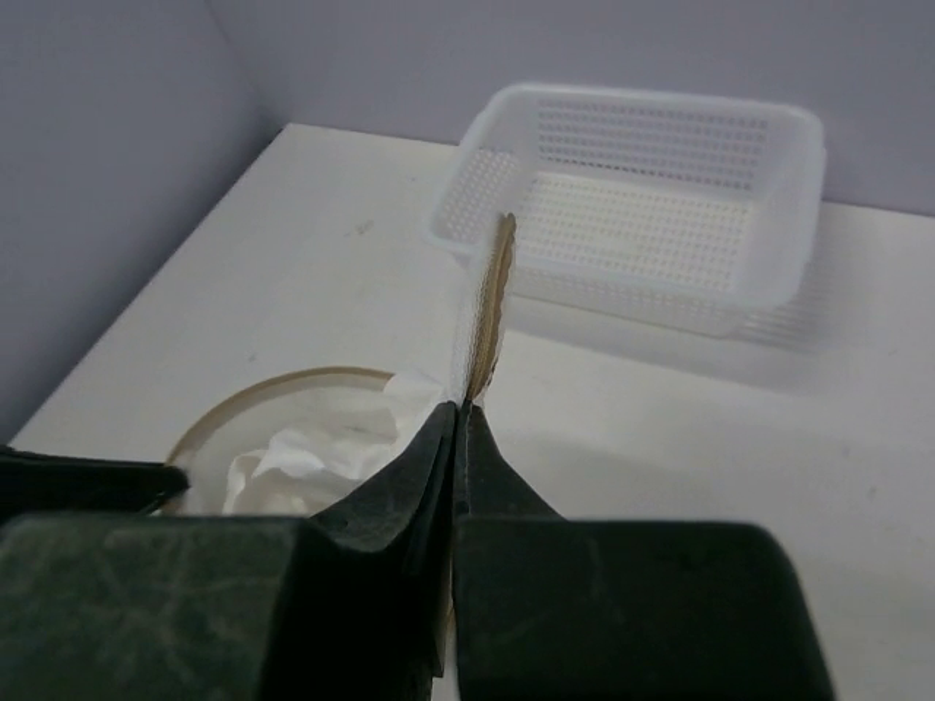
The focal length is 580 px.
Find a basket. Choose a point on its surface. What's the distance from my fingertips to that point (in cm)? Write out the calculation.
Where the fingertips would meet: at (458, 419), depth ~ 14.9 cm
Basket: at (663, 208), depth ~ 64.5 cm
Forward = object depth - fingertip depth = 64.5 - 14.9 = 49.6 cm
Right of the fingertips ~ 21.3 cm
Down from the fingertips ~ -17.6 cm
Total distance = sqrt(forward**2 + right**2 + down**2) = sqrt(49.6**2 + 21.3**2 + (-17.6)**2) = 56.8 cm
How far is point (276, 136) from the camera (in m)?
0.851
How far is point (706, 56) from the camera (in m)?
0.552
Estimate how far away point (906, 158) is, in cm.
55.7
